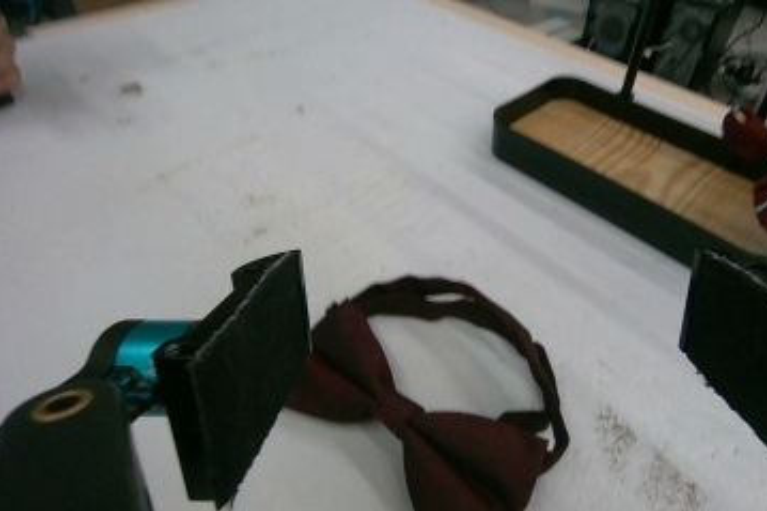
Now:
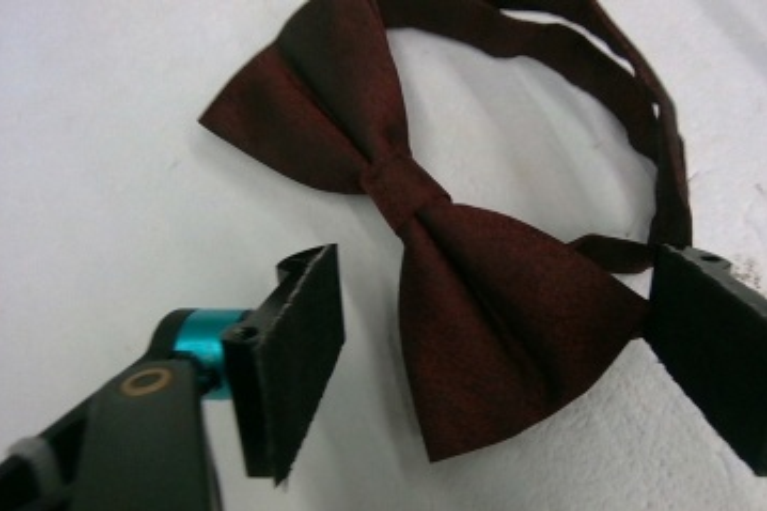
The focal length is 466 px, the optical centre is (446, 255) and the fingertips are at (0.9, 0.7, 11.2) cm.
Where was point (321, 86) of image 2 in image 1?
[336, 360]
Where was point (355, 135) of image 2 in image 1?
[365, 386]
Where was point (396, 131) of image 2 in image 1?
[385, 377]
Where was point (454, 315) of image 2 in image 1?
[440, 477]
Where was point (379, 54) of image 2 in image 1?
[367, 336]
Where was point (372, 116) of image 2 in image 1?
[372, 372]
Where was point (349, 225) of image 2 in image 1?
[363, 441]
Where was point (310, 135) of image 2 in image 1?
[334, 390]
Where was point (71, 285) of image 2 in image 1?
out of view
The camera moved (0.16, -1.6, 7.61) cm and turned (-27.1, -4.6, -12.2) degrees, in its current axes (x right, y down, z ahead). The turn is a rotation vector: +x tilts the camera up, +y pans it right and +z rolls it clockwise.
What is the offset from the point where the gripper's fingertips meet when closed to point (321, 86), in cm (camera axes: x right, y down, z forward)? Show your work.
Match in image 1: (336, 360)
Lens distortion: small
Without the rotation = (336, 360) rotated by (27.1, 4.6, 12.2) degrees = (378, 115)
Shift in x = 378 − 321 = 57 px
Pixels from centre = 378 − 446 = -68 px
Depth = (focal length × move right − pixels from centre × move ahead) / shift = (466 × 0.16 − (-68) × 7.61) / 57 = (74.56 − (-517.48)) / 57 = 592.04 / 57 = 10.4 cm
Right of the camera = (x − centre x) × depth / focal length = (321 − 446) × 10.4 / 466 = -2.8 cm
Down from the camera = (y − centre y) × depth / focal length = (86 − 255) × 10.4 / 466 = -3.8 cm
Offset = (right, down, depth) − fingertips = (-2.8, -3.8, 10.4) − (0.9, 0.7, 11.2) = (-3.7, -4.5, -0.8) cm
Between the fingers? no
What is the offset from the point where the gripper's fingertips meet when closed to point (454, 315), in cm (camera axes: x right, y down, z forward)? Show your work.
Match in image 1: (440, 477)
Lens distortion: small
Without the rotation = (440, 477) rotated by (27.1, 4.6, 12.2) degrees = (457, 241)
Shift in y = 241 − 315 = -74 px
Pixels from centre = 241 − 255 = -14 px
Depth = (focal length × move down − pixels from centre × move ahead) / shift = (466 × (-1.6) − (-14) × 7.61) / (-74) = (-745.6 − (-106.54)) / (-74) = -639.06 / (-74) = 8.6 cm
Right of the camera = (x − centre x) × depth / focal length = (454 − 446) × 8.6 / 466 = 0.1 cm
Down from the camera = (y − centre y) × depth / focal length = (315 − 255) × 8.6 / 466 = 1.1 cm
Offset = (right, down, depth) − fingertips = (0.1, 1.1, 8.6) − (0.9, 0.7, 11.2) = (-0.8, 0.4, -2.6) cm
Between the fingers? maybe
